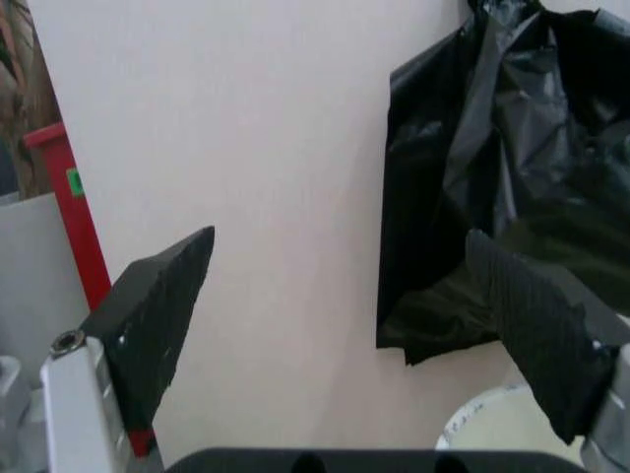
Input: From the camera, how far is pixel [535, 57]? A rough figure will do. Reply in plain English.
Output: The depth of pixel [535, 57] is 37 centimeters.
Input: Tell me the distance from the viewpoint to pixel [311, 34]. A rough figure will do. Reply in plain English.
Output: The estimated depth of pixel [311, 34] from the camera is 43 centimeters.
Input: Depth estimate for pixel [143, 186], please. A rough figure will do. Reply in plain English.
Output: The distance between the lens and pixel [143, 186] is 48 centimeters.
